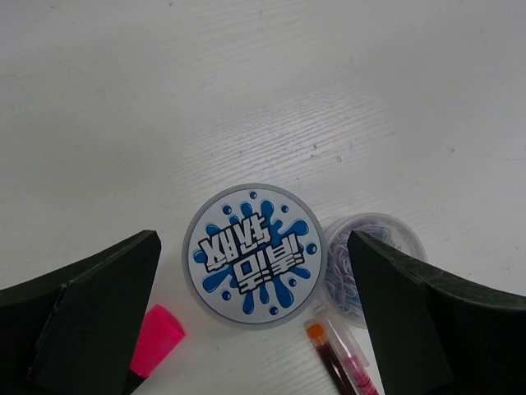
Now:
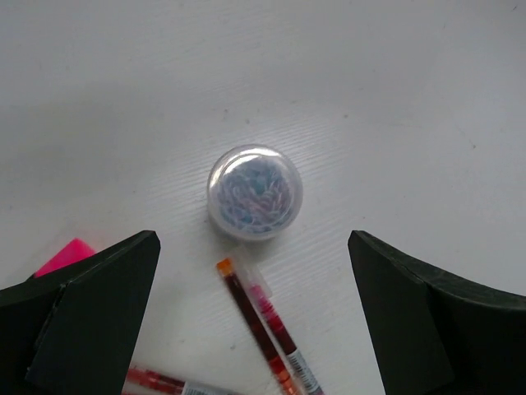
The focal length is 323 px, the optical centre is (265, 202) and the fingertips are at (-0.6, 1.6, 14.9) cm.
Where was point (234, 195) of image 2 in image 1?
[344, 269]
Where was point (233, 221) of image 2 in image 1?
[341, 301]
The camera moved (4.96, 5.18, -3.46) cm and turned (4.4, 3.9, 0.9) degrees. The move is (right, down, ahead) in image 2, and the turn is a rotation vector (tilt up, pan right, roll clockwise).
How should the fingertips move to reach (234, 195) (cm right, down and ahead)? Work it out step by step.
Same point in image 1: (344, 269)
Lens distortion: small
Without the rotation = (344, 269) rotated by (-4.4, -3.9, -0.9) degrees = (324, 293)
Shift in y = 293 - 195 = 98 px
Pixels from centre = 293 - 202 = 91 px
Depth = (focal length * move down - pixels from centre * move ahead) / shift = (323 * 5.18 - 91 * (-3.46)) / 98 = (1673.14 - (-314.86)) / 98 = 1988 / 98 = 20.3 cm
Right of the camera = (x - centre x) * depth / focal length = (234 - 265) * 20.3 / 323 = -1.9 cm
Down from the camera = (y - centre y) * depth / focal length = (195 - 202) * 20.3 / 323 = -0.4 cm
From the fingertips = (right, down, depth) - fingertips = (-1.9, -0.4, 20.3) - (-0.6, 1.6, 14.9) = (-1.3, -2.0, 5.4) cm
If I closed now, would that point be between the fingertips? no
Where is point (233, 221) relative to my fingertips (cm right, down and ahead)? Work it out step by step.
Same point in image 1: (341, 301)
Lens distortion: small
Without the rotation = (341, 301) rotated by (-4.4, -3.9, -0.9) degrees = (322, 326)
Shift in y = 326 - 221 = 105 px
Pixels from centre = 326 - 202 = 124 px
Depth = (focal length * move down - pixels from centre * move ahead) / shift = (323 * 5.18 - 124 * (-3.46)) / 105 = (1673.14 - (-429.04)) / 105 = 2102.18 / 105 = 20.0 cm
Right of the camera = (x - centre x) * depth / focal length = (233 - 265) * 20.0 / 323 = -2.0 cm
Down from the camera = (y - centre y) * depth / focal length = (221 - 202) * 20.0 / 323 = 1.2 cm
From the fingertips = (right, down, depth) - fingertips = (-2.0, 1.2, 20.0) - (-0.6, 1.6, 14.9) = (-1.4, -0.4, 5.1) cm
If I closed now, would that point be between the fingertips? no
